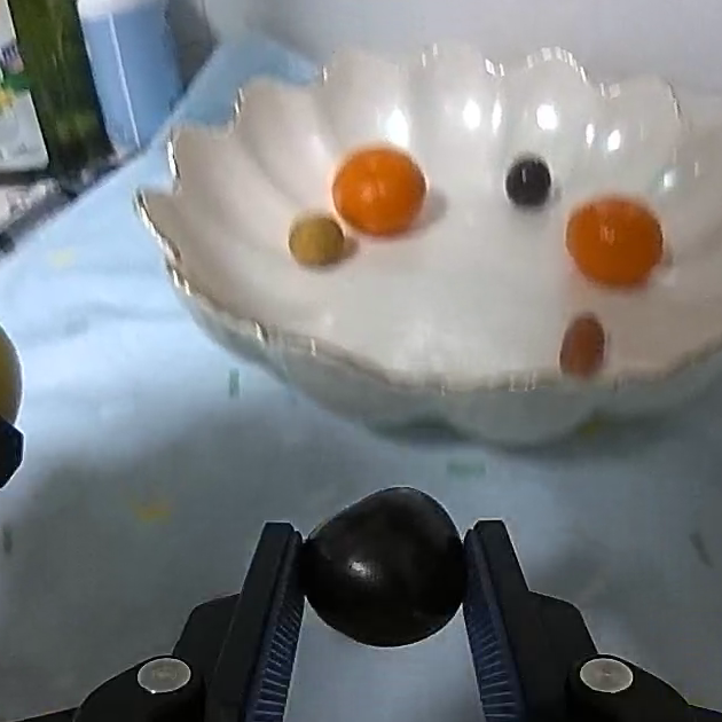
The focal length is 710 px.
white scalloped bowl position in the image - (465, 406)
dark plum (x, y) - (385, 583)
